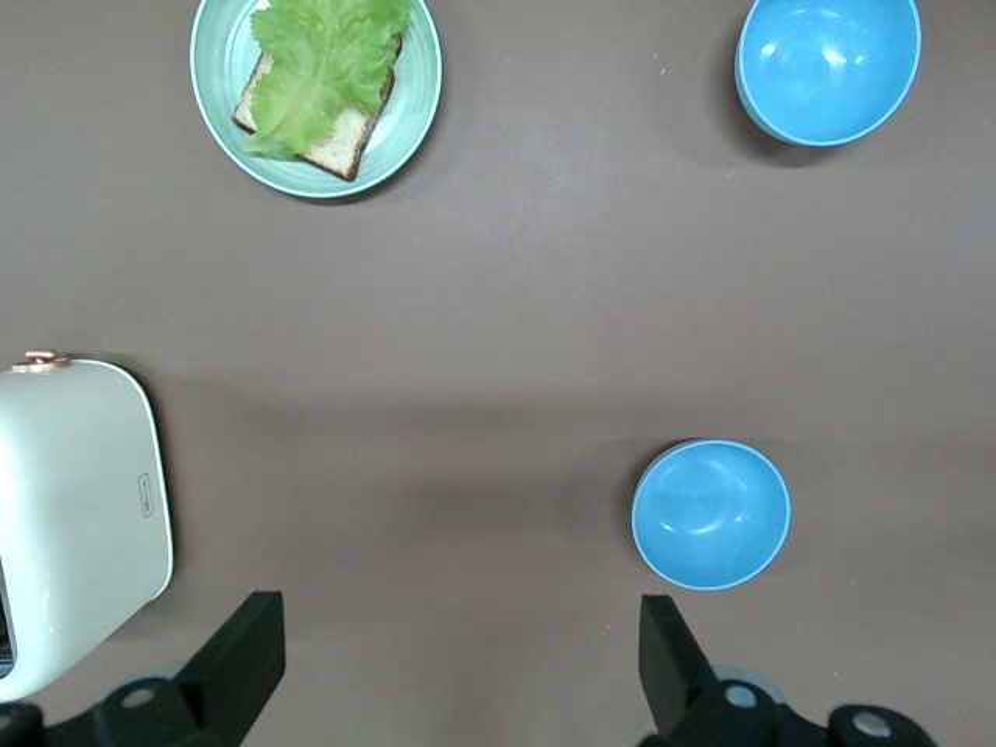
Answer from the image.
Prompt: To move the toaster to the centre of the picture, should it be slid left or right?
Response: right

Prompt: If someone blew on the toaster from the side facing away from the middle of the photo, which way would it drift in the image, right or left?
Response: right

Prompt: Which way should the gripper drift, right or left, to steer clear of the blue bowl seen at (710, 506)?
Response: left

